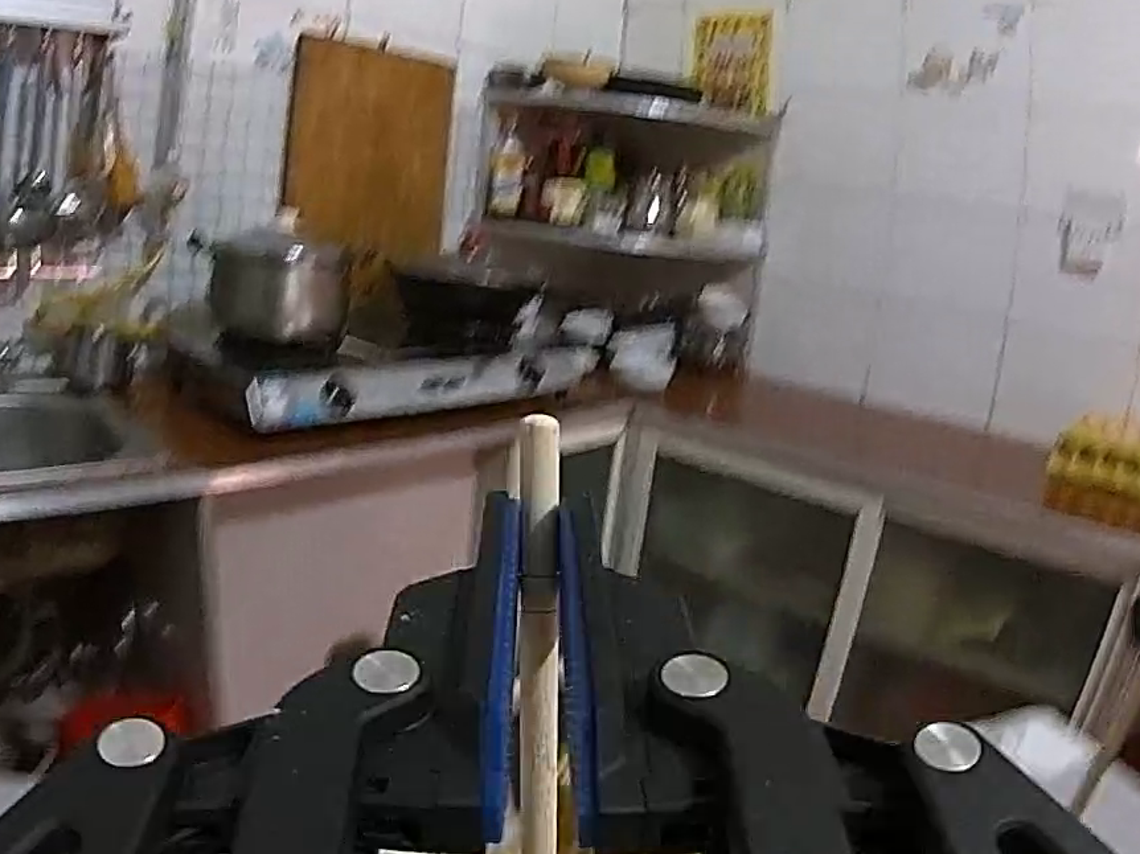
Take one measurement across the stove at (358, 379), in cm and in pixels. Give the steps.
Real size ≈ 67.9 cm
Edges: (170, 363), (545, 395)
Apparent size = sqrt((545 - 170)^2 + (395 - 363)^2) = 376 px
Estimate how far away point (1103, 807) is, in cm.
42.4
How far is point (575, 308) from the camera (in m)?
2.235
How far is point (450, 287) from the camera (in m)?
1.504
